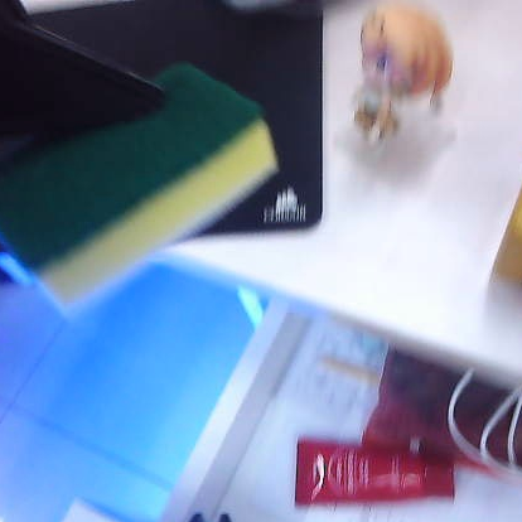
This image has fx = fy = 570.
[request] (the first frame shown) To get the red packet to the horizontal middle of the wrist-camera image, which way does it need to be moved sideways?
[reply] left
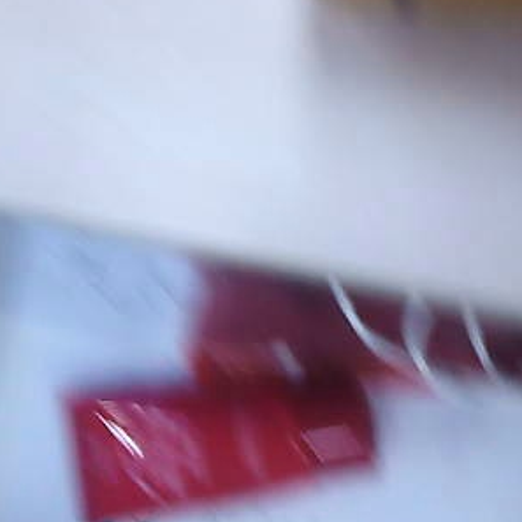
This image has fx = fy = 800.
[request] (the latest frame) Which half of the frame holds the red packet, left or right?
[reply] left
